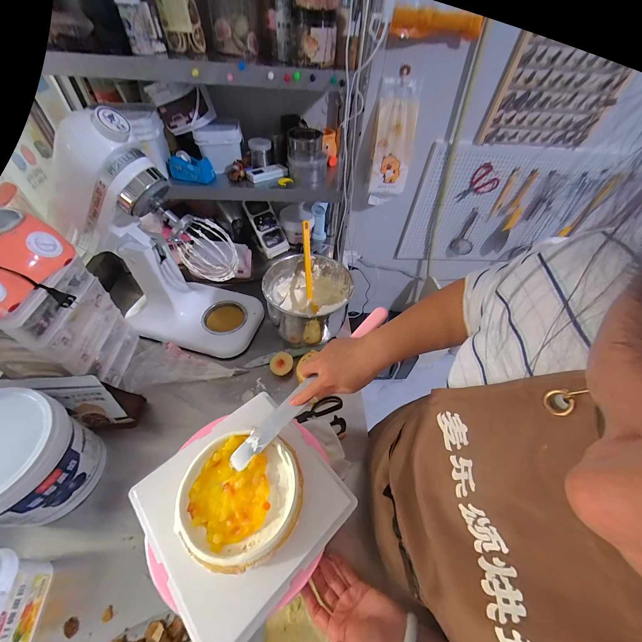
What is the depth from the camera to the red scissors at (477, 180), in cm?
103.7
